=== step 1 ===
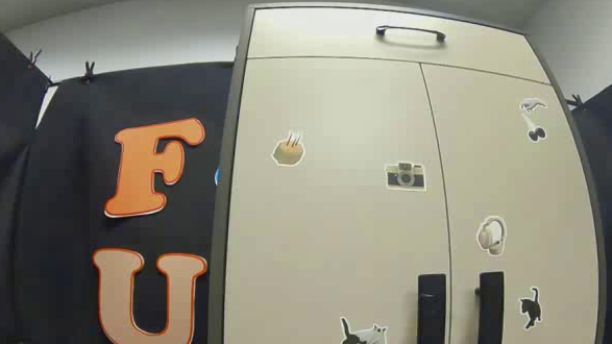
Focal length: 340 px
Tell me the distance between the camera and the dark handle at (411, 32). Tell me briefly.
Depth: 51.3 cm.

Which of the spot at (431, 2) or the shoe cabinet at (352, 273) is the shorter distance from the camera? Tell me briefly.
The shoe cabinet at (352, 273), I think.

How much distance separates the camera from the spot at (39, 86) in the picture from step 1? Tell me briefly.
Maybe 93.8 cm.

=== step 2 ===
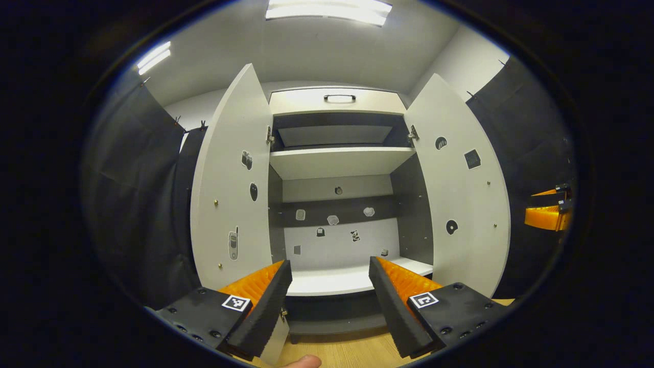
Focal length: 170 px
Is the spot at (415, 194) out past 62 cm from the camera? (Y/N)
N

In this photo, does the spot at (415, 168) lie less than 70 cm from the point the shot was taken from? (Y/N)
Y

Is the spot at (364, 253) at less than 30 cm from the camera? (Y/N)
N

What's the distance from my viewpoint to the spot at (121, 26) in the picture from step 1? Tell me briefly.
Around 178.8 cm.

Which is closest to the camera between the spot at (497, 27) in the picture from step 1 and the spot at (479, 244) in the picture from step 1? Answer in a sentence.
Pretty sure it's the spot at (479, 244) in the picture from step 1.

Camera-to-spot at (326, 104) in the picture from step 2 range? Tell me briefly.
Looks like 37.4 cm.

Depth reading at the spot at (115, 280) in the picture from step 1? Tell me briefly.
Roughly 76.4 cm from the viewpoint.

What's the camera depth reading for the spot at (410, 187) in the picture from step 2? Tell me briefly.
Roughly 42.7 cm from the viewpoint.

